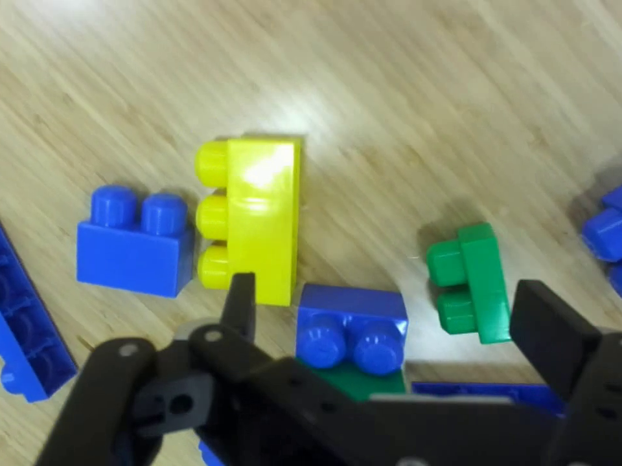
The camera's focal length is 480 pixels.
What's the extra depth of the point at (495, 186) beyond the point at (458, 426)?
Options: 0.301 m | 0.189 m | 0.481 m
0.189 m

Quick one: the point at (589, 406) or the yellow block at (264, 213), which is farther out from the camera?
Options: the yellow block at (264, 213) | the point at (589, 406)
the yellow block at (264, 213)

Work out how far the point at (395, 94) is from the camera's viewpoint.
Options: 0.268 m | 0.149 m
0.268 m

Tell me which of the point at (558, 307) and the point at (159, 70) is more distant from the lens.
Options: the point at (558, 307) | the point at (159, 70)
the point at (159, 70)

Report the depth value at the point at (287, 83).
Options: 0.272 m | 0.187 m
0.272 m

